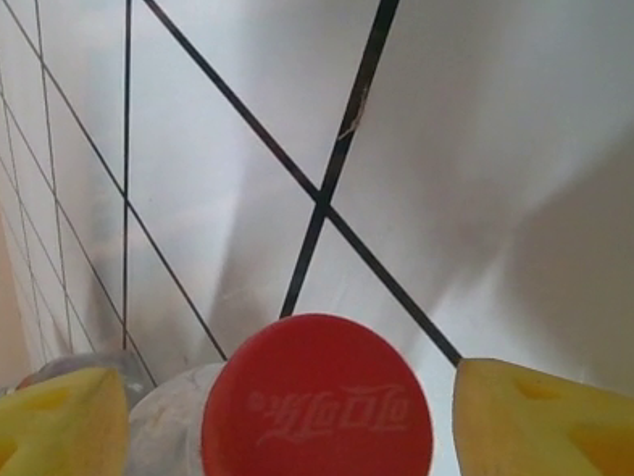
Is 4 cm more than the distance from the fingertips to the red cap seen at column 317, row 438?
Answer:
yes
